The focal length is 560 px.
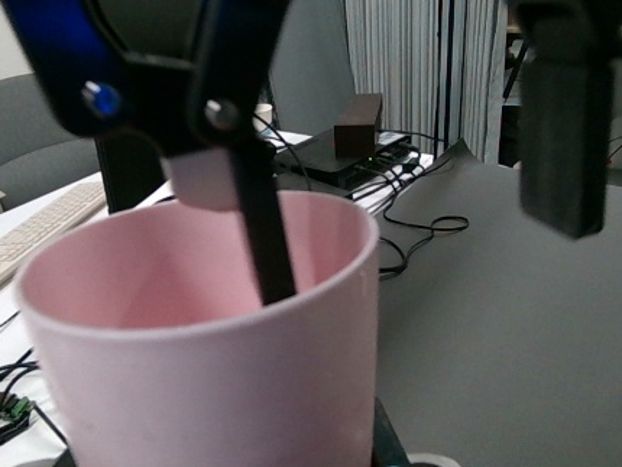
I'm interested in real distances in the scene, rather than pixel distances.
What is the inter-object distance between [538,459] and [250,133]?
549 millimetres

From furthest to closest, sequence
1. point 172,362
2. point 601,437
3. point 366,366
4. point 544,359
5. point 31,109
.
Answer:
point 31,109, point 544,359, point 601,437, point 366,366, point 172,362

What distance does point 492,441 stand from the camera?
565mm

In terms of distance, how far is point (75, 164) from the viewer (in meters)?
1.97

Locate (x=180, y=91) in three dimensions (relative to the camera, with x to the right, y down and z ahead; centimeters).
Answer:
(-2.5, -2.7, 10.5)

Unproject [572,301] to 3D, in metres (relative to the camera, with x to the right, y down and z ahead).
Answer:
(0.344, 0.090, 0.755)

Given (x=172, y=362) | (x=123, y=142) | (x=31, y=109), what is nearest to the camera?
(x=172, y=362)

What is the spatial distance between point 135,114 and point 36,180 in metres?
1.98

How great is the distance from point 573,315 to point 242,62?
0.73m

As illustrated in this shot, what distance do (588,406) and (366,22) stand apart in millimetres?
2147

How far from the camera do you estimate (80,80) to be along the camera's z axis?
0.331ft

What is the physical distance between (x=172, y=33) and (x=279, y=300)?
2.686 ft

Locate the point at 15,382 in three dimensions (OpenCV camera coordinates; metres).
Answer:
(-0.376, 0.189, 0.688)

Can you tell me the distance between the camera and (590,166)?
0.499ft

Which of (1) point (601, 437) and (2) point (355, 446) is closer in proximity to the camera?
(2) point (355, 446)

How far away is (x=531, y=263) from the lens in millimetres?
843

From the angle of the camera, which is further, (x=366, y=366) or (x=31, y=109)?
(x=31, y=109)

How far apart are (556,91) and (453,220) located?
846 millimetres

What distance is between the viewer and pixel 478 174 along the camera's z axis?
3.734 feet

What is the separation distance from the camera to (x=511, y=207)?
3.302 ft

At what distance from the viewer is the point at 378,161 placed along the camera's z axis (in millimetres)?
1155

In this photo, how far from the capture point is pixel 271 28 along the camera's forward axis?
3.89 inches

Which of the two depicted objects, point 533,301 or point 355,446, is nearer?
point 355,446
